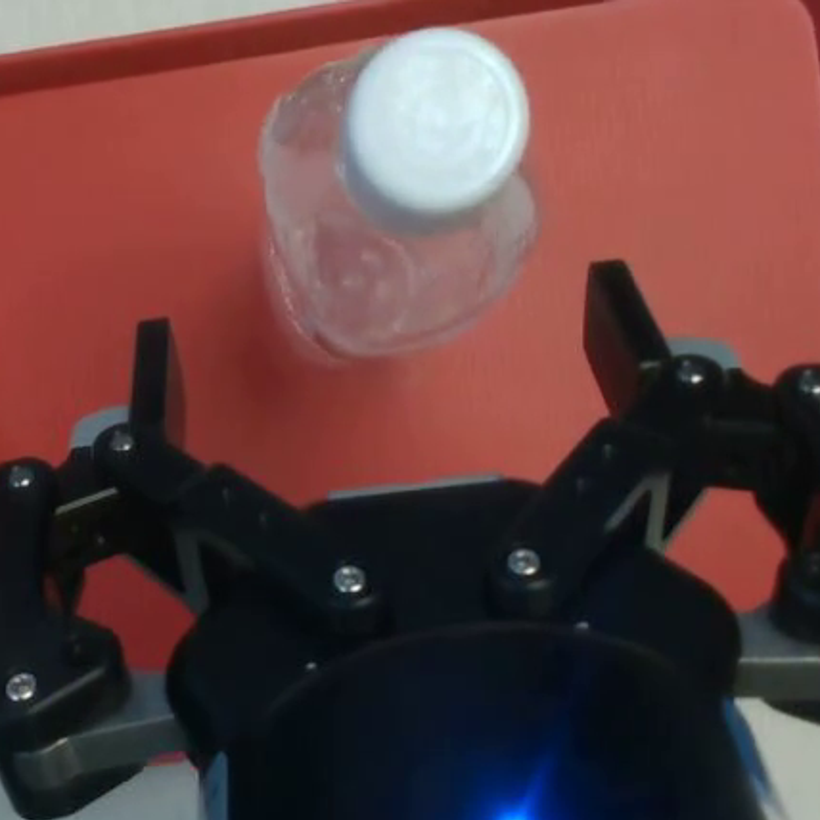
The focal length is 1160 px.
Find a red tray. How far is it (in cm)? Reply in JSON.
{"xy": [16, 248], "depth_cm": 43.5}
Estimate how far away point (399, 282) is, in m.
0.240
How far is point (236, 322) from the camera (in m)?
0.433
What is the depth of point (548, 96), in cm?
42.6
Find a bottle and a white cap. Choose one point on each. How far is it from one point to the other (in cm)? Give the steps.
Bottle: pixel (399, 200), depth: about 20.3 cm
White cap: pixel (437, 110), depth: about 19.9 cm
Difference in the image plane: about 1.6 cm
Depth difference = 20.3 - 19.9 = 0.4 cm
Distance = sqrt(difference in the image plane^2 + depth difference^2) = sqrt(1.6^2 + 0.4^2) = 1.6 cm
